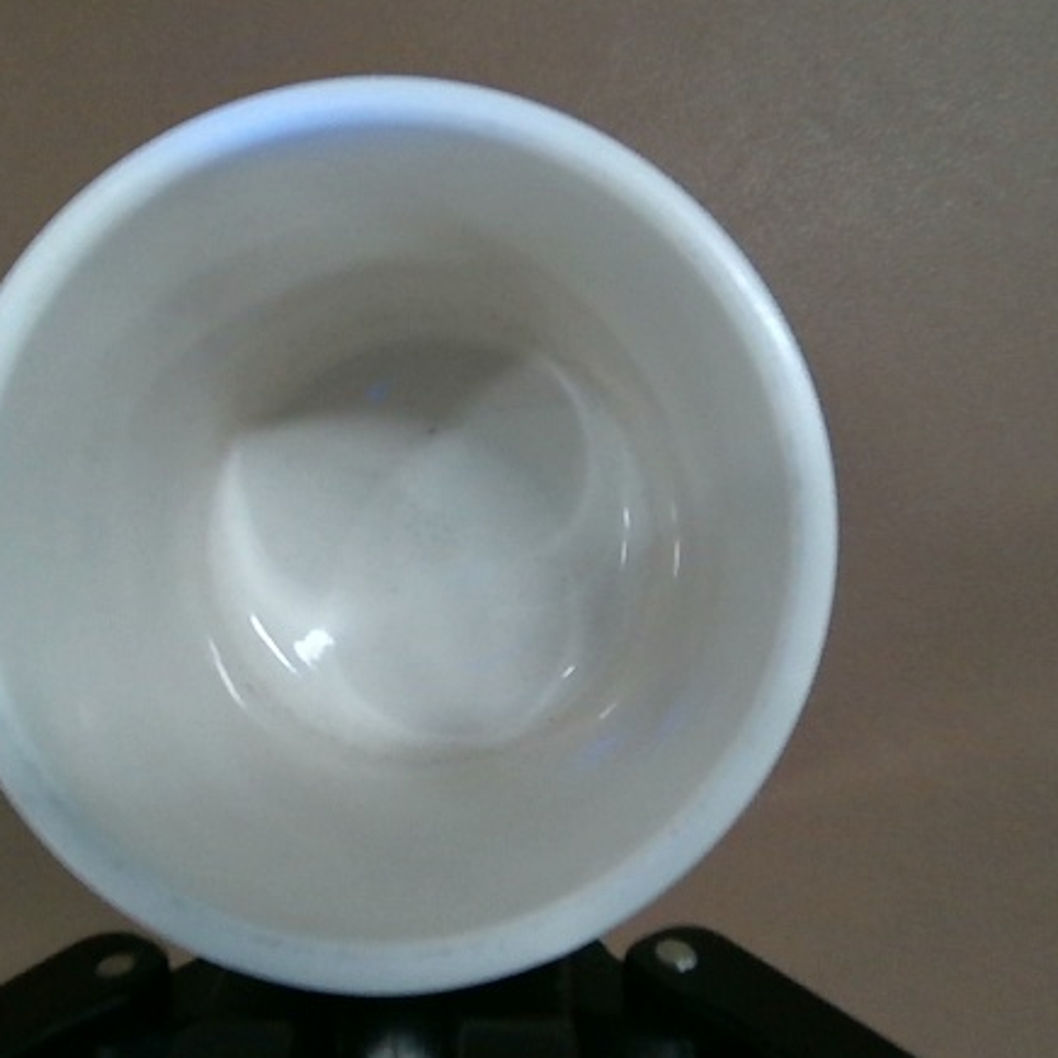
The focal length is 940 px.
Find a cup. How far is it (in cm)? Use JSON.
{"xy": [379, 530], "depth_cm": 16.9}
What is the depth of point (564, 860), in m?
0.105
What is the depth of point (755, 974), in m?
0.106
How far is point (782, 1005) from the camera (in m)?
0.100
